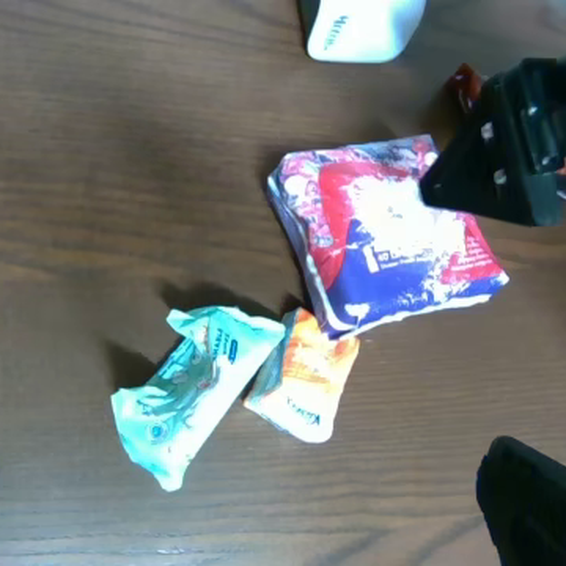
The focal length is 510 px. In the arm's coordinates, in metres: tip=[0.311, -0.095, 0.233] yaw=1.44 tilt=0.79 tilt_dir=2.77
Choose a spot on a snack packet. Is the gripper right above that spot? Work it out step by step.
Snack packet: pixel (169, 411)
Where the gripper would land: (145, 448)
Error right in the picture ≈ 0.012 m
Error up in the picture ≈ 0.021 m
Picture right, in the arm's axes = (cos(yaw), sin(yaw)) = (cos(1.44), sin(1.44)) = (0.130, 0.991)
Picture up, in the arm's axes = (-sin(yaw), cos(yaw)) = (-0.991, 0.130)
Move = error right * picture right + error up * picture up = 0.012 * (0.130, 0.991) + 0.021 * (-0.991, 0.130) = (-0.019, 0.015) m
Target = tip + move = (0.311, -0.095) + (-0.019, 0.015) = (0.292, -0.080) m
Distance to move = sqrt((-0.019)^2 + 0.015^2) = 0.024 m
Lined up (within 0.02 m)? 0.024 >= 0.02, so no
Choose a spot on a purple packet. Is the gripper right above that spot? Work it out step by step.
Purple packet: pixel (395, 257)
Where the gripper would land: (145, 448)
Error right in the picture ≈ 0.148 m
Error up in the picture ≈ 0.117 m
Picture right, in the arm's axes = (cos(yaw), sin(yaw)) = (cos(1.44), sin(1.44)) = (0.130, 0.991)
Picture up, in the arm's axes = (-sin(yaw), cos(yaw)) = (-0.991, 0.130)
Move = error right * picture right + error up * picture up = 0.148 * (0.130, 0.991) + 0.117 * (-0.991, 0.130) = (-0.097, 0.162) m
Target = tip + move = (0.311, -0.095) + (-0.097, 0.162) = (0.214, 0.067) m
Distance to move = sqrt((-0.097)^2 + 0.162^2) = 0.189 m
Lined up (within 0.02 m)? 0.189 >= 0.02, so no
